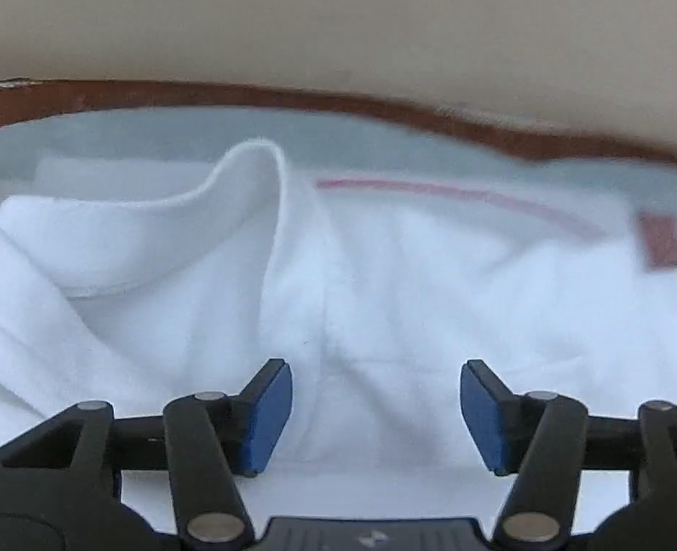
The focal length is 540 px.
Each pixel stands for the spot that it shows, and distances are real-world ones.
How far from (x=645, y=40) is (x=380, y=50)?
0.466 feet

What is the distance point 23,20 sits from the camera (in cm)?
16.8

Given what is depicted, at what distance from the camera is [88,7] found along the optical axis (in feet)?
0.57

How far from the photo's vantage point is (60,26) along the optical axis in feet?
0.58

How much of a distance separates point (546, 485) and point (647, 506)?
0.02m

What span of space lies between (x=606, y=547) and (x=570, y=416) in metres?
0.04

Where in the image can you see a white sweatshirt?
(436, 305)

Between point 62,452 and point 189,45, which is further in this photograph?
point 189,45

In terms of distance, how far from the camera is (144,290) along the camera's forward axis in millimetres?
168

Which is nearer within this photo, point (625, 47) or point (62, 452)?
point (62, 452)

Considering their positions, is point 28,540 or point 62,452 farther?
point 62,452

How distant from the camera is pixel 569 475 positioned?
0.07 meters

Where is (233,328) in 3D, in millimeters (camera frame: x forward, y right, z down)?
(171, -34, 17)

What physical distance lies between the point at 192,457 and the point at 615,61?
0.27m

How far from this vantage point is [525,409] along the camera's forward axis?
0.11 meters

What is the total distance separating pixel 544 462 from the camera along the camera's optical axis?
0.08 meters

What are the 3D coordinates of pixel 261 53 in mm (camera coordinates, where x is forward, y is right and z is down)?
(209, -33, -92)

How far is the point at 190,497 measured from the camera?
2.78 inches
